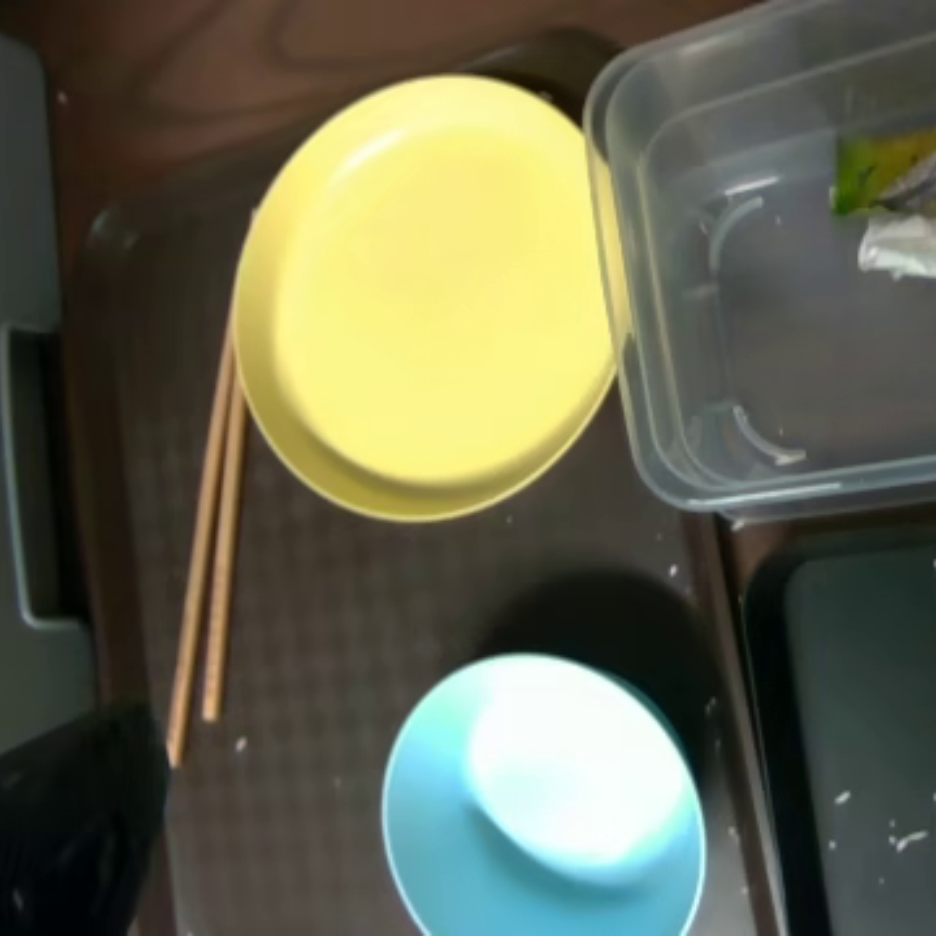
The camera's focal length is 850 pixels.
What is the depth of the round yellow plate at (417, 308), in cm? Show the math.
True size ~ 18.5 cm
Edge pixels: (388, 89), (446, 516)
Apparent size = sqrt((446 - 388)**2 + (516 - 89)**2) = 431 px
Depth = focal length * true size / apparent size = 850 * 18.5 / 431 = 36.5 cm
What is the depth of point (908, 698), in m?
0.298
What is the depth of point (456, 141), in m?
0.366
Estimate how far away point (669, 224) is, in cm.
30.7
